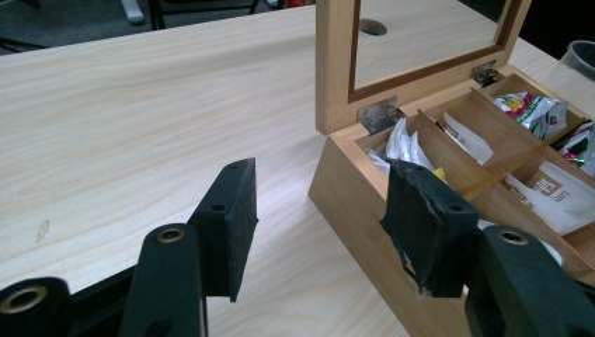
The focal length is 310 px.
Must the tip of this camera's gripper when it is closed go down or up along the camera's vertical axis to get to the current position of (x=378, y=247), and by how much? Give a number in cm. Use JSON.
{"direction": "down", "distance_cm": 4.4}

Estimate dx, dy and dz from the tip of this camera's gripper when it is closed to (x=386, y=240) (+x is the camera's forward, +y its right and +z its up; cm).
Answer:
(7.4, 4.5, -3.7)

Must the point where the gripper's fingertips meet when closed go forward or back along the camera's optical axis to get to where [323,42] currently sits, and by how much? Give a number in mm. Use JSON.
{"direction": "forward", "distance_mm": 57}

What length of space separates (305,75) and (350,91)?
176mm

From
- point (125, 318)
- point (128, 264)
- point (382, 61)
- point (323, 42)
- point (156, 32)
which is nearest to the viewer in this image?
point (125, 318)

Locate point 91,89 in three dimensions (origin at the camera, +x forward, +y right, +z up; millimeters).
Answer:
(293, -199, 77)

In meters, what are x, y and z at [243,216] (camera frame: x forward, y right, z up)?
(0.091, -0.016, -0.014)

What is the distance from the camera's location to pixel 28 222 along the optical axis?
8.22 inches

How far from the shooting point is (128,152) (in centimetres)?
25.6

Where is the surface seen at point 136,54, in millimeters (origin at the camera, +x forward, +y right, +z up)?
(335, -178, 127)

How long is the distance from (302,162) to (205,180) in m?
0.086

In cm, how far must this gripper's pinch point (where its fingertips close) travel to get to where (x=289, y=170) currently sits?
15.8

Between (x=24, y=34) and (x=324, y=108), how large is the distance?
5.480 feet

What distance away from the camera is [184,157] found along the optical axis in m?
0.261

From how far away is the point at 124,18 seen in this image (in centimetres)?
144.7

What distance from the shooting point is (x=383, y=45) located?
43.1cm

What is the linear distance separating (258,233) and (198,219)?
15.4cm

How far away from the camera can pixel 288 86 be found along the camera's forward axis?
34.0 centimetres

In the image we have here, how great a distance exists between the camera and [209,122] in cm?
28.9

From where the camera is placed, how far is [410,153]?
7.93 inches

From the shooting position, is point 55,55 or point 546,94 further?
point 55,55

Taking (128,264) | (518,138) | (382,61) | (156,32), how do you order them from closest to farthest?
(128,264)
(518,138)
(156,32)
(382,61)

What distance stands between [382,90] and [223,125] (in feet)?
0.498

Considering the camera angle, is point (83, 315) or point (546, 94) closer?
point (83, 315)

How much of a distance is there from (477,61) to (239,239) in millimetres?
273

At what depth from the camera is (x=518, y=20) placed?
10.56 inches

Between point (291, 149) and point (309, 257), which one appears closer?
point (309, 257)
